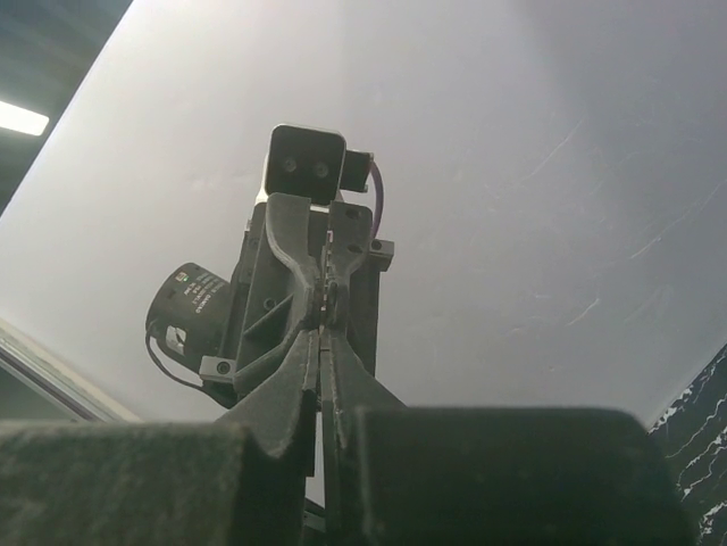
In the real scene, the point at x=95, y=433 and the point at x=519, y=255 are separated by 74.2 cm, point to point.
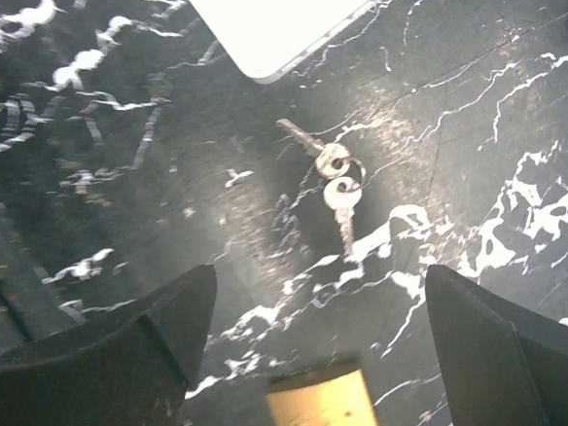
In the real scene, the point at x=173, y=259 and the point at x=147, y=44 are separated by 11.9 cm, point to point.
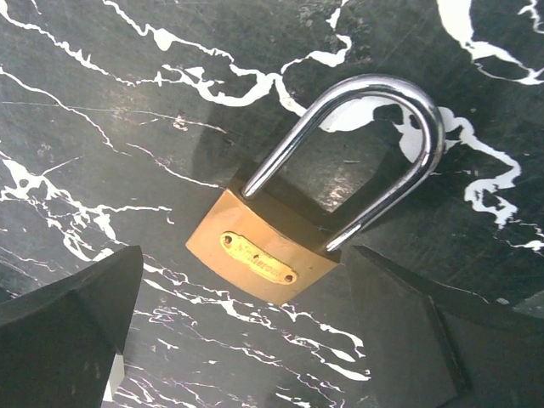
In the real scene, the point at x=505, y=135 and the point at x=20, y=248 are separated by 27.2 cm, point to point.
